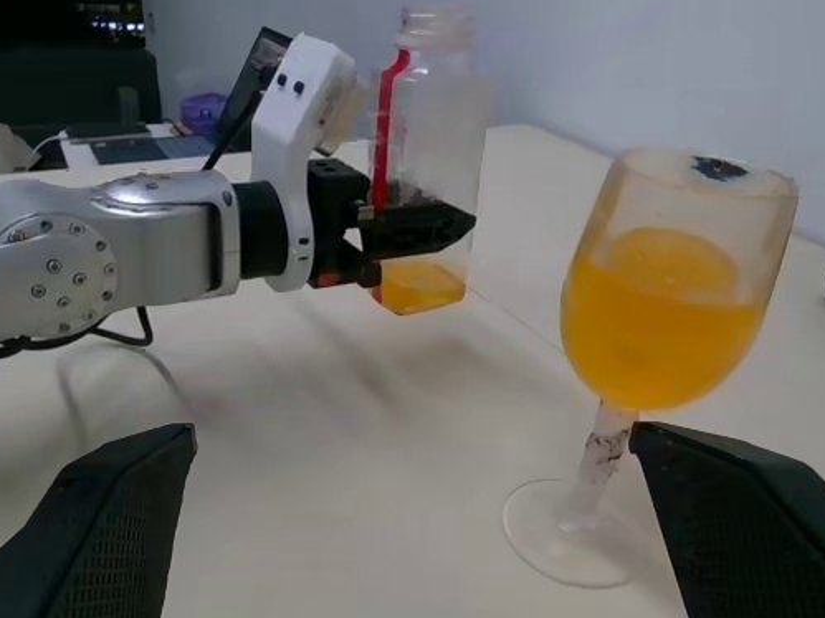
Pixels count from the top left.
Question: Compared with the drink, does the bottle at (x=432, y=113) need the focus ring turned more toward infinity?
A: no B: yes
Answer: B

Question: To get the drink sliding away from the bottle at (x=432, y=113), which side of it do I hit, right or left, camera view?
A: right B: left
Answer: B

Question: After the wrist spins the camera half a turn around its viewing axis, where would the bottle at (x=432, y=113) be relative to the drink: right or left?
A: right B: left
Answer: A

Question: Scanning the photo from top to bottom, which of the drink or the bottle at (x=432, y=113) would you reach last?
A: the bottle B: the drink
Answer: B

Question: Would a depth camera at this viewpoint give the drink a lesser depth reading than the bottle at (x=432, y=113)?
A: no B: yes
Answer: B

